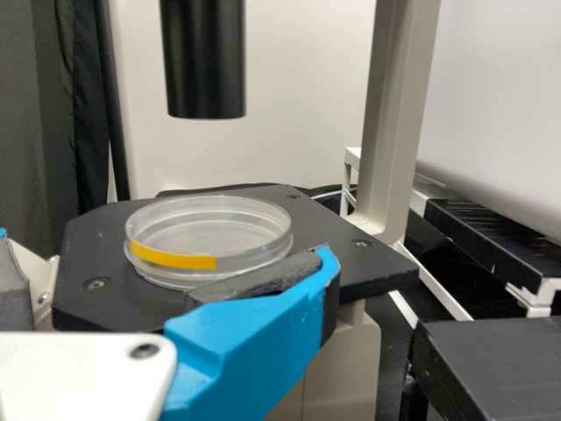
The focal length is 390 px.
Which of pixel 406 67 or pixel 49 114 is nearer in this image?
pixel 406 67

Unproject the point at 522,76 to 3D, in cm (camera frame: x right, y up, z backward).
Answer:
(18.6, 10.0, -30.1)

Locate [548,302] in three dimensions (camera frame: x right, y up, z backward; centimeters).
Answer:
(18.4, -6.4, -26.9)

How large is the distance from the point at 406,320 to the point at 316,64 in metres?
0.666

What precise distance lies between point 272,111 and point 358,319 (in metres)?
0.770

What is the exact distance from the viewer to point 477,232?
337 millimetres

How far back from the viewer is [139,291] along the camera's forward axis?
0.616 ft

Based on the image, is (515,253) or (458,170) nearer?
(515,253)

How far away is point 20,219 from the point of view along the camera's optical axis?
78.4 cm

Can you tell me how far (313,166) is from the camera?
102.1 centimetres

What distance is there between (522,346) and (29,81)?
935mm

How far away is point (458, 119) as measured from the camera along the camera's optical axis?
379 mm

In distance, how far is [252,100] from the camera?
94.8 cm

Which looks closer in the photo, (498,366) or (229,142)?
(498,366)

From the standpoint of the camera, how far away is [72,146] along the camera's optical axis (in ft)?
2.994

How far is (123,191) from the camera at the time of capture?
3.113ft

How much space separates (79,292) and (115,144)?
0.796 m

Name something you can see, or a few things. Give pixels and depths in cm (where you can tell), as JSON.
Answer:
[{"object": "black cylinder", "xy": [203, 61], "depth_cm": 19.9}, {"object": "dish", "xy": [211, 239]}]
